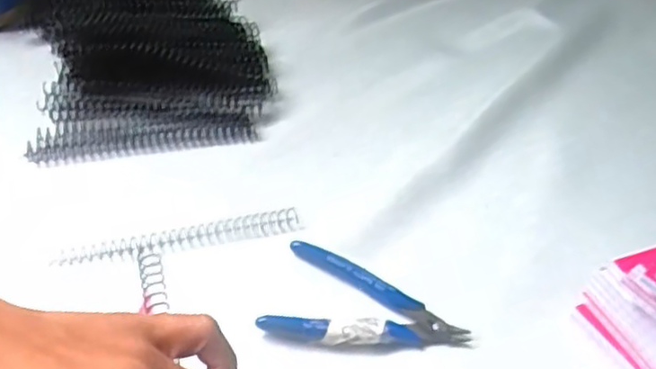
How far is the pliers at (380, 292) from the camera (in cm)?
41.2
